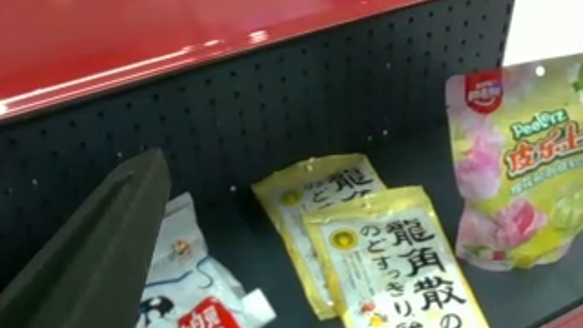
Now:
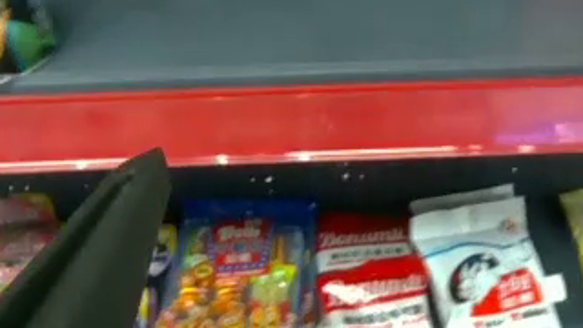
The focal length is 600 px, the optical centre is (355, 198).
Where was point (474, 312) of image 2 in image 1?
out of view
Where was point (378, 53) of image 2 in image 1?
out of view
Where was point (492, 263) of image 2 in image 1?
[165, 307]
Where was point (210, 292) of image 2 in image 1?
out of view
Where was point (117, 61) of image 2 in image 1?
out of view
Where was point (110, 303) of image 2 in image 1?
on the gripper
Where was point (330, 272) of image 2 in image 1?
out of view
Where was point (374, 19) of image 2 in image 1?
out of view
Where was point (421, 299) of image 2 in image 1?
out of view
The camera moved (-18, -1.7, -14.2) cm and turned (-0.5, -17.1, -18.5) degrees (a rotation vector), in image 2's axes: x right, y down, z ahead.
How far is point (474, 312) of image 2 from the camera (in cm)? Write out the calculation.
In image 1: out of view, so can't triangulate
Estimated depth ≈ 64.1 cm
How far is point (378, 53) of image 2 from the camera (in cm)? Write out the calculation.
In image 1: out of view, so can't triangulate
Estimated depth ≈ 32.0 cm
